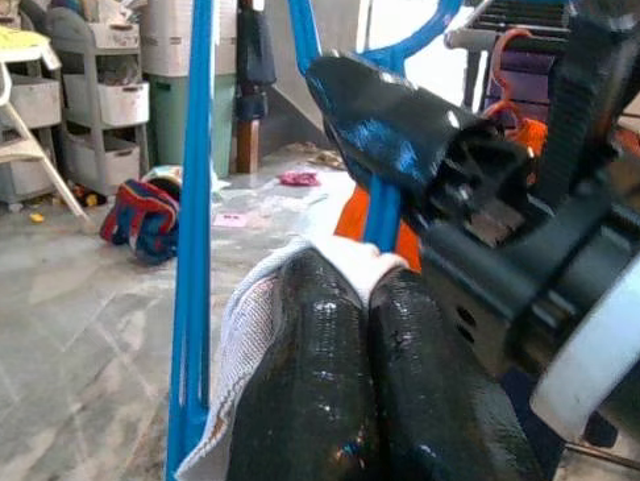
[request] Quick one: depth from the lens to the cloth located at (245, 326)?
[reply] 98 millimetres.
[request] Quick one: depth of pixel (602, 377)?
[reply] 100 millimetres.
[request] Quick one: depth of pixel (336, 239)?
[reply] 99 millimetres.
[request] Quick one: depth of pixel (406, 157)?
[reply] 146 millimetres.
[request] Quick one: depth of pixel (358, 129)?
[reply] 161 millimetres.
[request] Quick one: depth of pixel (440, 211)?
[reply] 142 millimetres.
